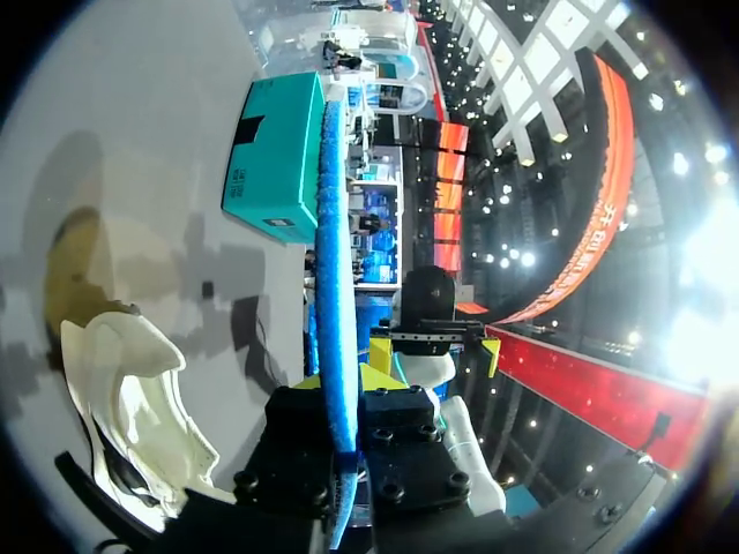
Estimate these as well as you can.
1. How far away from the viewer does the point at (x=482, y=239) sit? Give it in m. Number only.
6.62
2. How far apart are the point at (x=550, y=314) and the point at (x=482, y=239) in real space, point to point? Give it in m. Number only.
3.16
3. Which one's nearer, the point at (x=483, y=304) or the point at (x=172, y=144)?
point at (x=172, y=144)
